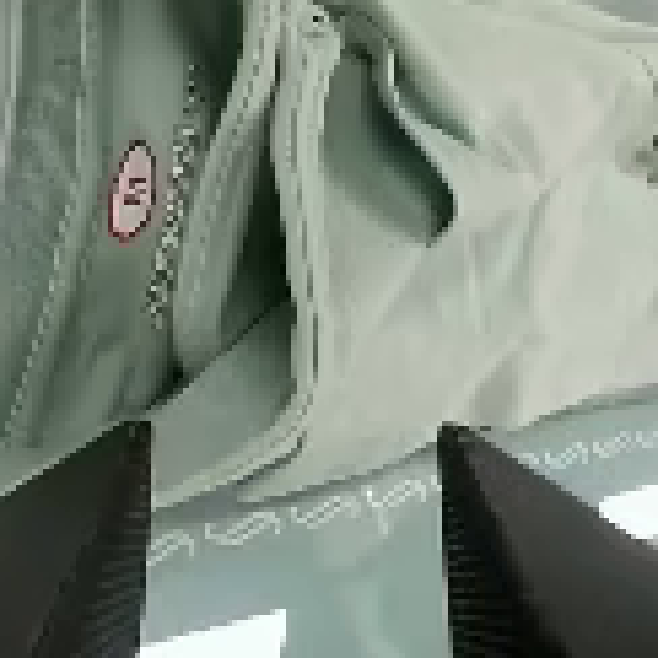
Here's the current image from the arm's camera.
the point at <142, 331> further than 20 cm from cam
Yes.
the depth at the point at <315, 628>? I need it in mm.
406 mm.
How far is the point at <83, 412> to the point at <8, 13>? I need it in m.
0.099 m.
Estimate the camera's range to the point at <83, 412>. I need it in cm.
31.9 cm.
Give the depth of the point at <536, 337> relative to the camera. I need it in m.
0.455 m.
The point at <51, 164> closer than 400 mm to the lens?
Yes.
